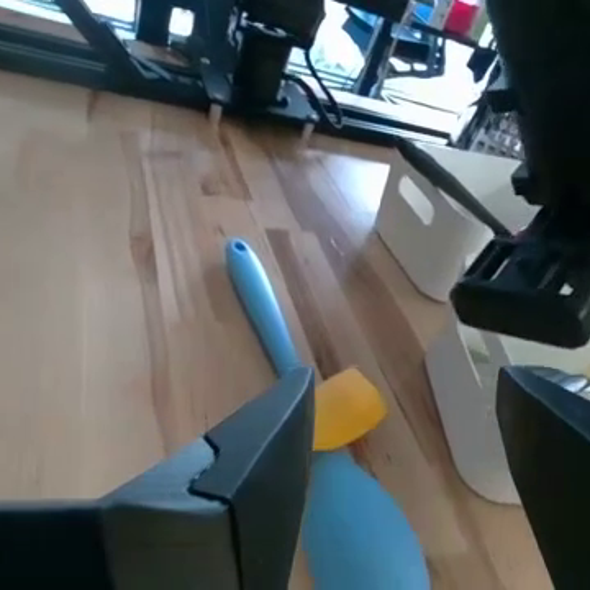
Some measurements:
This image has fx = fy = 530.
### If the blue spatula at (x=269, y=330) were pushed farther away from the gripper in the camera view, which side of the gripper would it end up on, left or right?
Left.

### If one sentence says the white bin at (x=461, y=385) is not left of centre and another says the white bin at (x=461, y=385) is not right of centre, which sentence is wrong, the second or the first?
The second.

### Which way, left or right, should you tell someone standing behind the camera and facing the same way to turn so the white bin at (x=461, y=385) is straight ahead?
Right.

